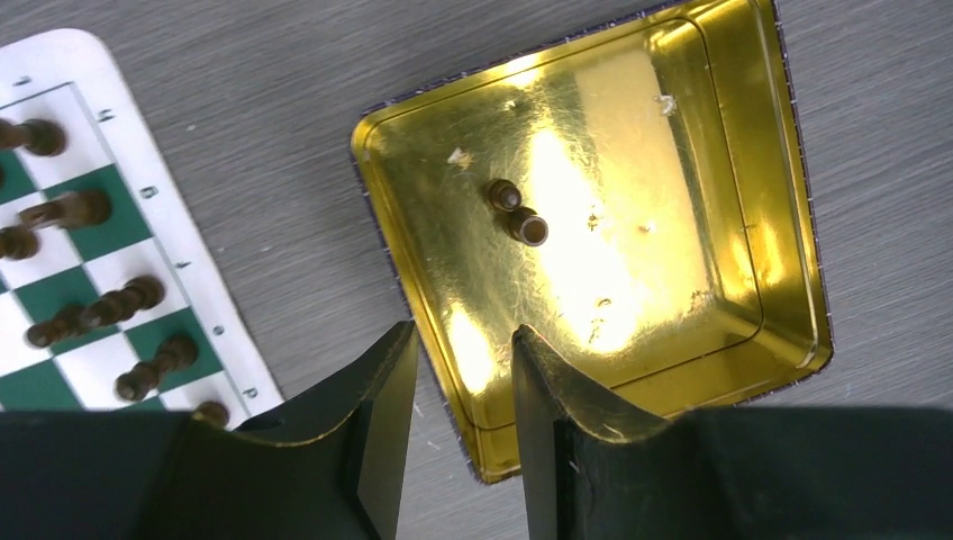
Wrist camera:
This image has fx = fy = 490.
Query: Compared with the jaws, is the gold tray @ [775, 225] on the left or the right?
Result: right
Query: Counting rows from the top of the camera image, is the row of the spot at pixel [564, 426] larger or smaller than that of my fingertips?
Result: larger
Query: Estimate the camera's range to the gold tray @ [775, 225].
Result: 21.9 centimeters
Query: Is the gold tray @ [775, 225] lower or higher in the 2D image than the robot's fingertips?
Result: higher
